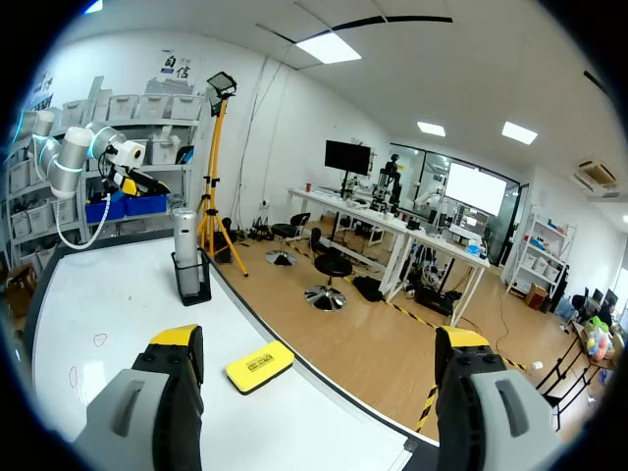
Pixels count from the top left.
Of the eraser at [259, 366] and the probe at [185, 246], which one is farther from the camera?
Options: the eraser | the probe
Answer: the probe
